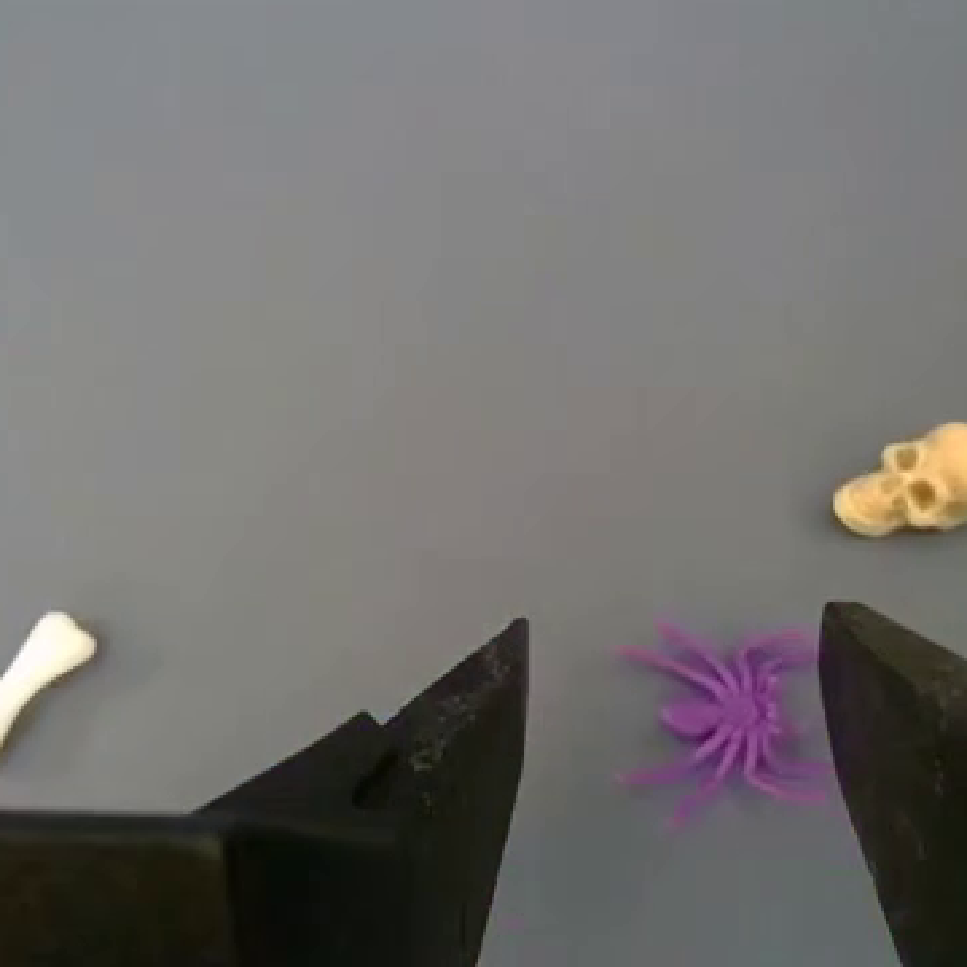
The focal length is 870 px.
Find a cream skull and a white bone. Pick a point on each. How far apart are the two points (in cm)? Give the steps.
Cream skull: pixel (922, 484), depth ≈ 12.5 cm
White bone: pixel (12, 691), depth ≈ 12.4 cm
Difference across the image ≈ 13.4 cm
Depth difference = 12.5 − 12.4 = 0.1 cm
Distance = √(difference across the image² + depth difference²) = √(13.4² + 0.1²) = 13.4 cm
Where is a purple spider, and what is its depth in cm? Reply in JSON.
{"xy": [723, 723], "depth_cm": 11.8}
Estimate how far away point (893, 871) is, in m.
0.085
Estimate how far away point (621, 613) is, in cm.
12.7
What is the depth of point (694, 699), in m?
0.122
